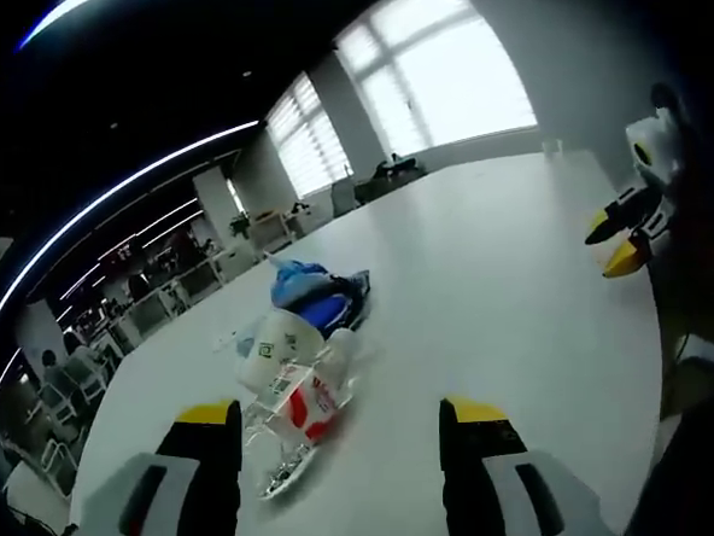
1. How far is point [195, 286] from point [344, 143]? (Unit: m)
2.65
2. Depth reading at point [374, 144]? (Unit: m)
2.90
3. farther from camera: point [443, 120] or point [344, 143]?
point [344, 143]
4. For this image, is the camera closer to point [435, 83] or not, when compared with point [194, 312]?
no
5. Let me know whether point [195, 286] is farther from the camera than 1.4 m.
yes
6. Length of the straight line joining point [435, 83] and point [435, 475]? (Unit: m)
2.66
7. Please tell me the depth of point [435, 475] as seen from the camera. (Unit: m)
0.12
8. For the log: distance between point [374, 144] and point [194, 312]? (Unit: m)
2.82
